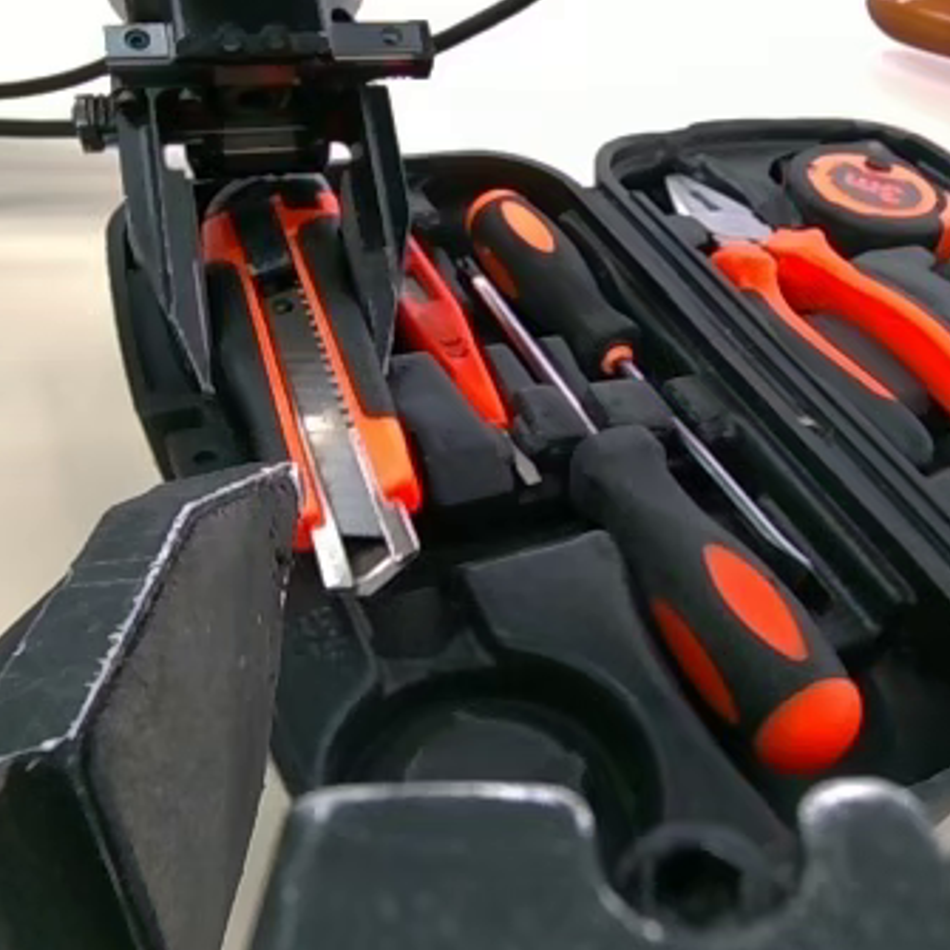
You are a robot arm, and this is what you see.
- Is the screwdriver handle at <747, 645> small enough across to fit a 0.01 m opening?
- no
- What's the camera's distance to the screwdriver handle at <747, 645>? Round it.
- 21 cm
